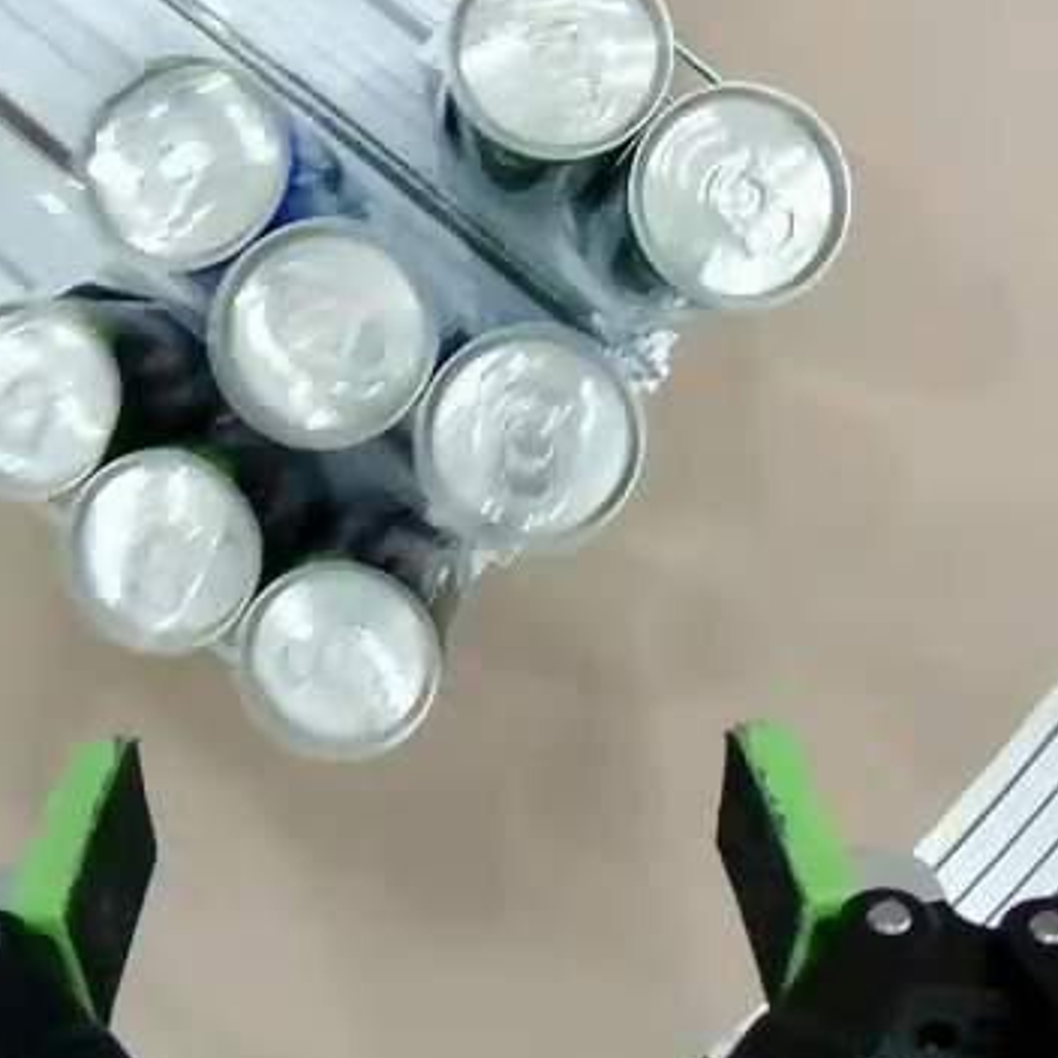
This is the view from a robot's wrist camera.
Edge to edge, the blue beverage can @ (196, 163) spans 0.048 m.
The blue beverage can @ (196, 163) has a depth from the camera of 0.242 m.
